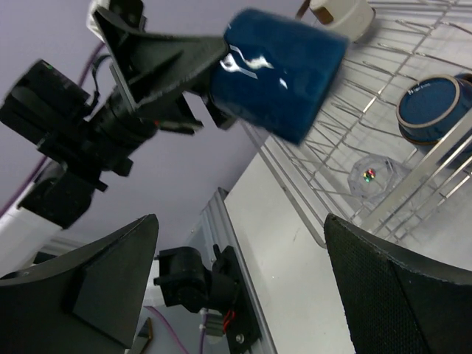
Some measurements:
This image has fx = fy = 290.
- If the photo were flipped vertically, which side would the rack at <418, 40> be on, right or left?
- Right
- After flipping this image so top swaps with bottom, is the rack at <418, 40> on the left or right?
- Right
